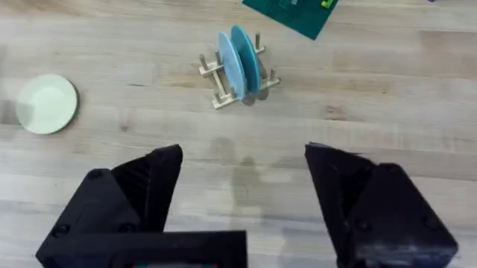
Is the pale cream-yellow plate more than 20 cm in width?
A) No B) Yes
A
